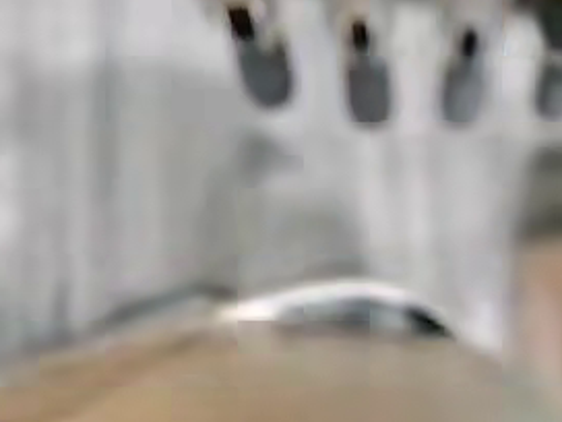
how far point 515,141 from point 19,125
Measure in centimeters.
44.1 cm.
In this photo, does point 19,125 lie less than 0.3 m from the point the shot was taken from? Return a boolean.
False
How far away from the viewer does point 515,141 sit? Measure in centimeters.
60.5 cm.
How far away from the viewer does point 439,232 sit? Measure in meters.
0.578 m.
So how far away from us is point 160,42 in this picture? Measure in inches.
21.8 in.
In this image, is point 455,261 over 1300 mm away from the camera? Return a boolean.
False
